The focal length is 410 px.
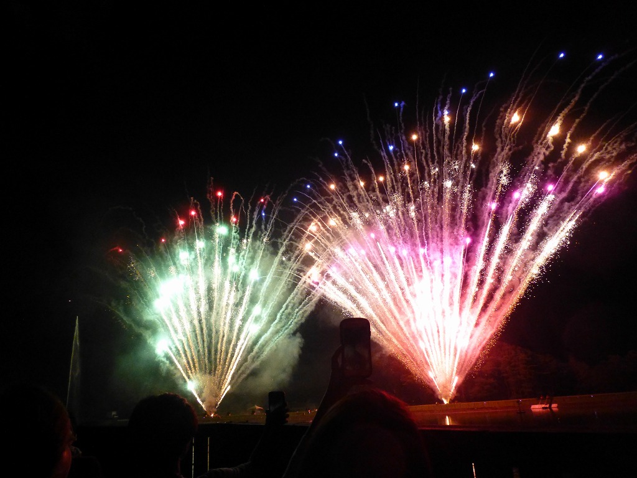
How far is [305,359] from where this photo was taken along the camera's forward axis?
109 feet

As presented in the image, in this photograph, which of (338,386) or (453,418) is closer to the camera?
(338,386)

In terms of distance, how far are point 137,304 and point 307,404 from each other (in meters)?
14.5

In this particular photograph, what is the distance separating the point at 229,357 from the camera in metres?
25.1

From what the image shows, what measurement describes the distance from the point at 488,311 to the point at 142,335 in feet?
78.1

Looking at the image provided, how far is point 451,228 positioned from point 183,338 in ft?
54.4

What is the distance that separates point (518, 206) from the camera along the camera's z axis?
15.1 meters

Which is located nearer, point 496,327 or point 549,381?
point 549,381

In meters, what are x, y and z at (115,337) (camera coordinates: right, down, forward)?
(-14.88, 7.23, 29.72)

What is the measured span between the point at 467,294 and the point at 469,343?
23.6ft

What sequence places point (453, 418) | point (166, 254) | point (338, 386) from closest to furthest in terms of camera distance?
point (338, 386) < point (453, 418) < point (166, 254)

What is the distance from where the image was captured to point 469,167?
14.7m

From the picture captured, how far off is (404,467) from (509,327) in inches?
1235

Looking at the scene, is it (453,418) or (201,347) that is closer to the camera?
(453,418)

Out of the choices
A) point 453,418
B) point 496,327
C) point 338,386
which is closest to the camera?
point 338,386

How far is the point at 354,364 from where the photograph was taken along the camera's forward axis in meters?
1.58

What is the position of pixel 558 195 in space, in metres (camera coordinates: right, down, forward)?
(9.06, -1.63, 15.32)

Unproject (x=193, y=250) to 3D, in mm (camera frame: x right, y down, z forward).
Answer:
(-6266, 578, 20375)

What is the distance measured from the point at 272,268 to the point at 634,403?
1800 cm

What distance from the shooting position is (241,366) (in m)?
30.6

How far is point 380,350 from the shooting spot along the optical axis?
3144cm

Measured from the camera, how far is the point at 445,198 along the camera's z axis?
15.9 metres

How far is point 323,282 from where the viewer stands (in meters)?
21.2
